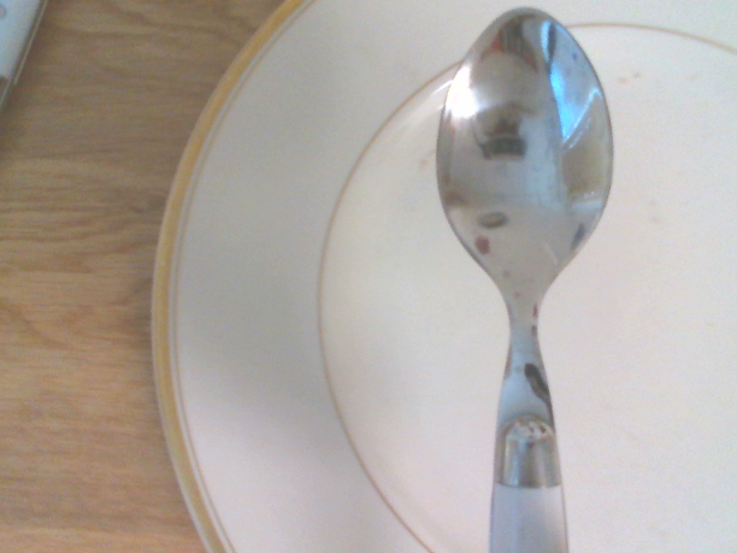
From where this photo was taken, how far away is point (404, 158)?
(A) 11.8 centimetres (B) 21.5 centimetres
B
Tell me the distance from the viewpoint to point (441, 6).
(A) 5.8 centimetres (B) 21.4 centimetres (C) 11.1 centimetres
B
How far would I have to move to get from point (441, 6) to point (178, 390) in a straight line?
(A) 7.4 centimetres (B) 13.2 centimetres (C) 23.5 centimetres
B
How far is point (178, 390) from where the picture was taken?
(A) 5.2 centimetres (B) 12.6 centimetres (C) 8.1 centimetres (D) 19.5 centimetres
D
Next, the distance between point (100, 492) and point (404, 158).
(A) 6.0 centimetres (B) 2.8 centimetres (C) 12.7 centimetres
C
what is distance of point (666, 298) to the camera
(A) 20.7 centimetres (B) 5.1 centimetres (C) 10.3 centimetres
A
